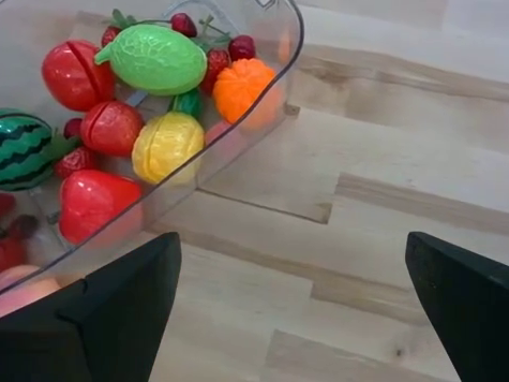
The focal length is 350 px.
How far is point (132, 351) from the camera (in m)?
0.07
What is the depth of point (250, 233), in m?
0.28
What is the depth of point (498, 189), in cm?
26.5
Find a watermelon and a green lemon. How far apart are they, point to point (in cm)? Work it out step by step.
Watermelon: pixel (8, 148), depth ≈ 24.7 cm
Green lemon: pixel (155, 58), depth ≈ 23.9 cm
Difference across the image ≈ 12.5 cm
Depth difference = 24.7 - 23.9 = 0.8 cm
Straight-line distance = √(difference across the image² + depth difference²) = √(12.5² + 0.8²) = 12.5 cm
